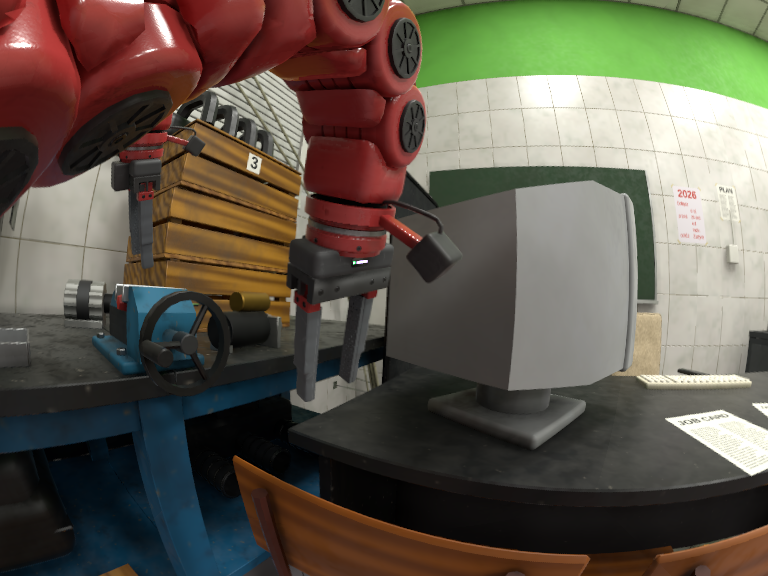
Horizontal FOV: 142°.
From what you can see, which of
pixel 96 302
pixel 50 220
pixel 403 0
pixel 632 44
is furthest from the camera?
pixel 403 0

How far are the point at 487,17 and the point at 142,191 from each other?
3.51m

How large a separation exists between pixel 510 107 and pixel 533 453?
2574 mm

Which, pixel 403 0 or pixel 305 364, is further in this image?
pixel 403 0

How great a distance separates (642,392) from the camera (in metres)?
0.63

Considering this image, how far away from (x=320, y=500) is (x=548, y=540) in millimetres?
837

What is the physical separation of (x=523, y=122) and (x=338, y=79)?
253.4 centimetres

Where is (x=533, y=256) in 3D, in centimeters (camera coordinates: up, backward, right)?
(4.0, -36.0, 18.9)

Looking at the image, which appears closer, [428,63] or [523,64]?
[523,64]

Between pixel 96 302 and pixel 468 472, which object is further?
pixel 96 302

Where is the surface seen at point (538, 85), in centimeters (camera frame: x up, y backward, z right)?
(170.8, -199.9, 130.3)

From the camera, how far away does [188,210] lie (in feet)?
2.36

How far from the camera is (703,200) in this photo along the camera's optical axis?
1.40 m

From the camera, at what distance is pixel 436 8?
7.808 feet

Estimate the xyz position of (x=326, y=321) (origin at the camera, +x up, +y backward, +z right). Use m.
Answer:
(-0.162, -1.475, -0.278)

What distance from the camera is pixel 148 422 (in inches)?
13.43

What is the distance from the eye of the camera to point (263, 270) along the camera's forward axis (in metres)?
1.01

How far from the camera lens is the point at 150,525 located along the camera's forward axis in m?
0.49

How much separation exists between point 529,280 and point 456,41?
3.16m

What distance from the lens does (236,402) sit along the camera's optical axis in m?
0.52

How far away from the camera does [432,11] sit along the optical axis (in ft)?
7.98

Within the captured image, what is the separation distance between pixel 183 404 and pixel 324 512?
1.100 feet

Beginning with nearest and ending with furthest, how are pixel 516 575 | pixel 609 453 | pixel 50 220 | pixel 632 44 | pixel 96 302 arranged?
pixel 516 575
pixel 609 453
pixel 96 302
pixel 50 220
pixel 632 44
